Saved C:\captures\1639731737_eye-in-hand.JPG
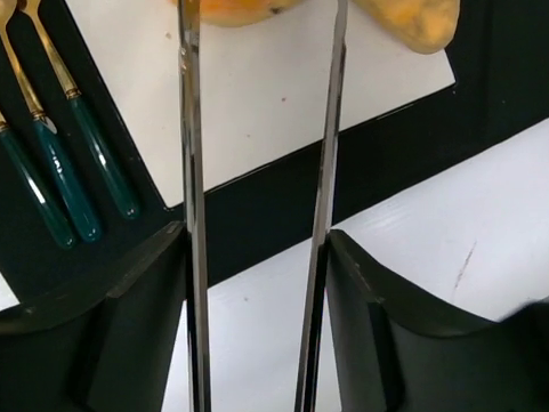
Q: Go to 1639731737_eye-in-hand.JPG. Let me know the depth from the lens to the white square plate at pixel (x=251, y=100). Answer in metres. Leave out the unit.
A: 0.282
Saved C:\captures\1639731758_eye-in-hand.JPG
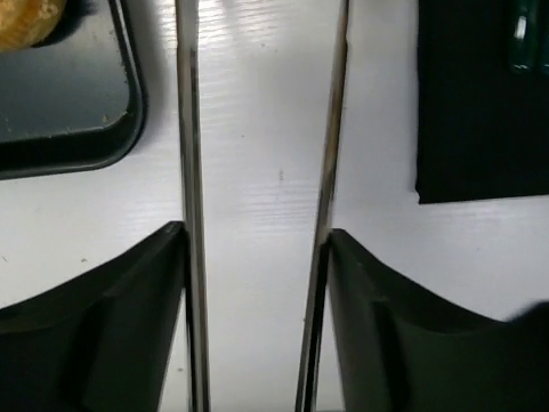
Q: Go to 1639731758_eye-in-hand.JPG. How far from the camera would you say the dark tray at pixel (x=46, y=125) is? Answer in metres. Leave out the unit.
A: 0.250
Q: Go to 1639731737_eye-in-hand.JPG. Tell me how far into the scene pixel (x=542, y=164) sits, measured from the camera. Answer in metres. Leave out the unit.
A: 0.366
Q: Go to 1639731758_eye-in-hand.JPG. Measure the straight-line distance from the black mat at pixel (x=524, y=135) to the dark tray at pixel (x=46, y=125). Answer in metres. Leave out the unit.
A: 0.262
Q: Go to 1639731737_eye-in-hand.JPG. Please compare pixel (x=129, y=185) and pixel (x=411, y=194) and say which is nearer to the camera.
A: pixel (x=129, y=185)
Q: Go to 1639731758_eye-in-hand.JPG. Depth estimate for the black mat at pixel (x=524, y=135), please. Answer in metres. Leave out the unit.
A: 0.234
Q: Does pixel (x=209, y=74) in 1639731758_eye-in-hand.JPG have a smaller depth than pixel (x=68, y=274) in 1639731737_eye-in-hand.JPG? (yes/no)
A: Yes
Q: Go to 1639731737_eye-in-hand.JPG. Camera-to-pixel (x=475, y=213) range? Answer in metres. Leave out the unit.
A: 0.364
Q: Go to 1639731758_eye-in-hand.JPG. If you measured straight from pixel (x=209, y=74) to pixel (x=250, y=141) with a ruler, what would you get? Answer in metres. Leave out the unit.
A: 0.042
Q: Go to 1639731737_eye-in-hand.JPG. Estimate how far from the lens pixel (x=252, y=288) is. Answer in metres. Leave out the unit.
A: 0.336
